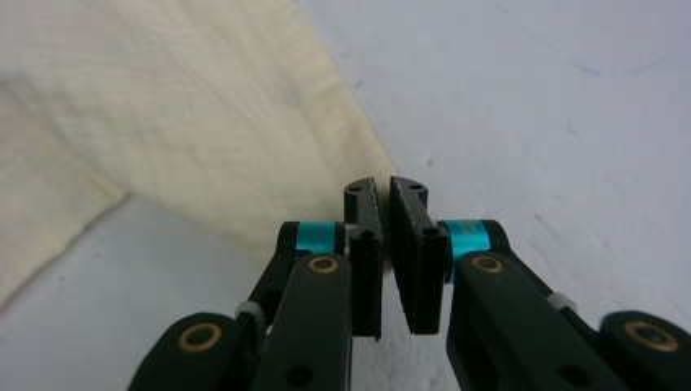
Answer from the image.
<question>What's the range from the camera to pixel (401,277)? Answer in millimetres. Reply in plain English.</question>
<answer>Pixel (401,277) lies at roughly 87 mm from the camera.</answer>
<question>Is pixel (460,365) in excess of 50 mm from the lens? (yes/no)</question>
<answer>yes</answer>
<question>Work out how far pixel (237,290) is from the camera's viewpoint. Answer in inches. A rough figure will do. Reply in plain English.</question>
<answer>The z-distance from the camera to pixel (237,290) is 5 in.</answer>
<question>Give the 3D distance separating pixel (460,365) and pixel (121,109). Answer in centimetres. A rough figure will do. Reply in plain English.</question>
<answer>The distance from pixel (460,365) to pixel (121,109) is 12 cm.</answer>
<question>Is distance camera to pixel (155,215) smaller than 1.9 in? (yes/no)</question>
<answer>no</answer>
